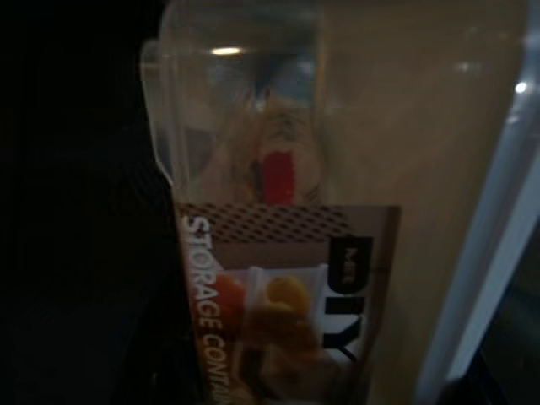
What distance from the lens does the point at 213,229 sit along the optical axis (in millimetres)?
61

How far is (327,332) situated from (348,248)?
0.055ft

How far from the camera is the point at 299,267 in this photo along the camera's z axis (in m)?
0.062

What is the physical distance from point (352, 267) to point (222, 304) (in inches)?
0.97

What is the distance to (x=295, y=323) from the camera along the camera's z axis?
64 millimetres

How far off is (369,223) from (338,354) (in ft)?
0.086

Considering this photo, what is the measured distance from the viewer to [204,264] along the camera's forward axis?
0.202 feet

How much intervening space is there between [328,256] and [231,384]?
3.3 centimetres

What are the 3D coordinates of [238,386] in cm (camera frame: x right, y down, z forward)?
(-0.7, 3.7, 6.8)

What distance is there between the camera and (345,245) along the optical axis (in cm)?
6.2

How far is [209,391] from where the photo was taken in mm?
68

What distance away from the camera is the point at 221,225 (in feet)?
0.200

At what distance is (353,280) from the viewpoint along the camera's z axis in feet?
0.206

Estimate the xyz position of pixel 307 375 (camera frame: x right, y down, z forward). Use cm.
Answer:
(0.7, 3.4, 6.7)

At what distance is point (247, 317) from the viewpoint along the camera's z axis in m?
0.064

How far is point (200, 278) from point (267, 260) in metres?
0.013

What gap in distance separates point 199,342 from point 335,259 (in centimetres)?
3.0

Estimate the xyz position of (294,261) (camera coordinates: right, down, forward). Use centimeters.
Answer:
(0.4, 1.1, 6.1)
